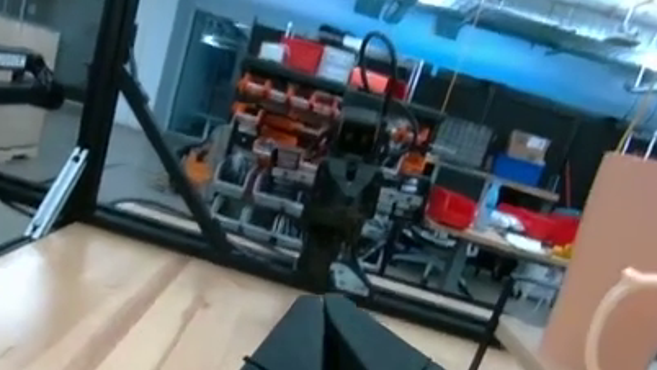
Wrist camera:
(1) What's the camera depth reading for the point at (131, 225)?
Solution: 0.75 meters
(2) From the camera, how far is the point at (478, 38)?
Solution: 5.06 meters
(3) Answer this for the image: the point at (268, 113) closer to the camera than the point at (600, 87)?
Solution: Yes
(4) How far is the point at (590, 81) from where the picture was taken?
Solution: 5.02 meters
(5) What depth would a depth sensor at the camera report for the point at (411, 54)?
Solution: 5.08 meters
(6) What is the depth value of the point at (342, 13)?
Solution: 5.11 meters
